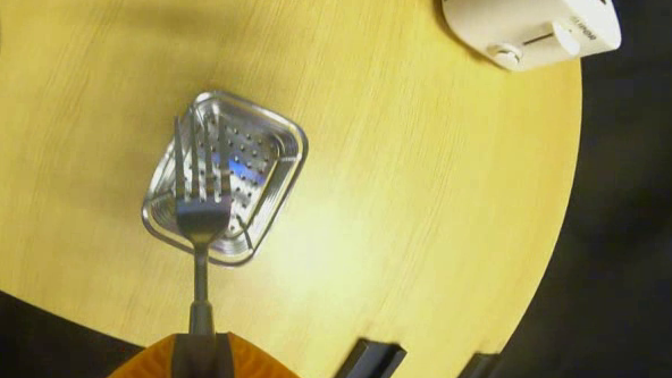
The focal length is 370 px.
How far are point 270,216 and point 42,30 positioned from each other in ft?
0.97

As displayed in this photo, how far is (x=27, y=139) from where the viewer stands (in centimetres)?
24.0

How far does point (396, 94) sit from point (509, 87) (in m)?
0.15

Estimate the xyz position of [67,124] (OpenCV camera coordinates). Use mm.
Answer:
(-222, -67, 251)

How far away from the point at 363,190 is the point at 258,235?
0.10 meters

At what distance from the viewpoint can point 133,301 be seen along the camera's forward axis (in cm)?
27.6

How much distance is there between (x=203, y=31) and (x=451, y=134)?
0.815 ft

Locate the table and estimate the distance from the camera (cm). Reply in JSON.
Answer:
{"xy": [379, 168], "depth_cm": 32.7}

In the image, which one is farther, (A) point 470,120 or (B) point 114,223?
(A) point 470,120

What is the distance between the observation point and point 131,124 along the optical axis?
0.878 feet

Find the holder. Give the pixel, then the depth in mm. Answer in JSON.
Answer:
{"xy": [266, 157], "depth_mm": 286}

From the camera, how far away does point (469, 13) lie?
0.962 feet

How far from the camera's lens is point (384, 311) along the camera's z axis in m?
0.34

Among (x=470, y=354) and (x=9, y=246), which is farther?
(x=470, y=354)

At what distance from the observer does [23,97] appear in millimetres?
236

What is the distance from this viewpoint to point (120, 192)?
0.27m

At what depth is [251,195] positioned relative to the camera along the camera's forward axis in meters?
0.29

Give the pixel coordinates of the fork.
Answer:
[200,196]

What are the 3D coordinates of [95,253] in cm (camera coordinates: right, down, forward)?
(-20.0, 6.5, 26.4)
